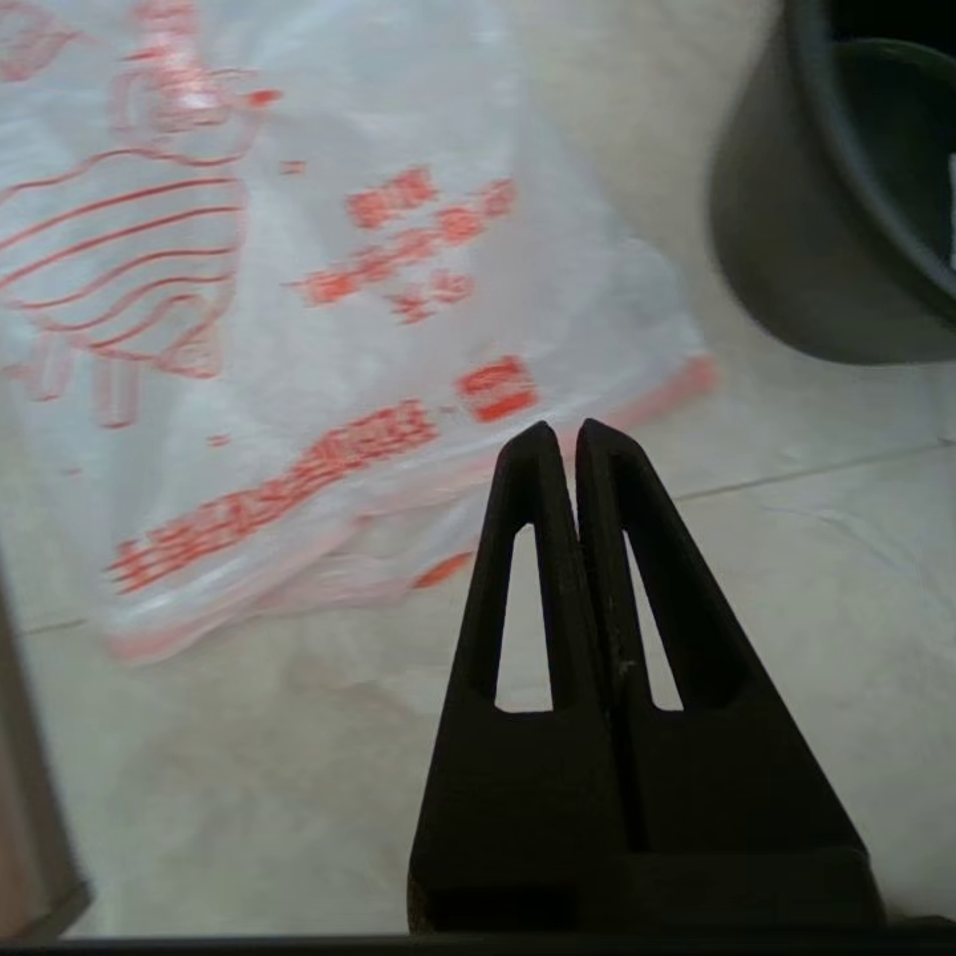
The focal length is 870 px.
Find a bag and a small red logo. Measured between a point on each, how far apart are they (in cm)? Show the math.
Bag: at (294, 267), depth: about 50.2 cm
Small red logo: at (494, 389), depth: about 47.3 cm
Difference across the image: about 13.8 cm
Depth difference = 50.2 - 47.3 = 2.9 cm
Distance = sqrt(difference across the image^2 + depth difference^2) = sqrt(13.8^2 + 2.9^2) = 14.1 cm
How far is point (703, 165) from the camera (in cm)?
52.5
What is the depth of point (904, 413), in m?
0.526
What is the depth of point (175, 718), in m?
0.564
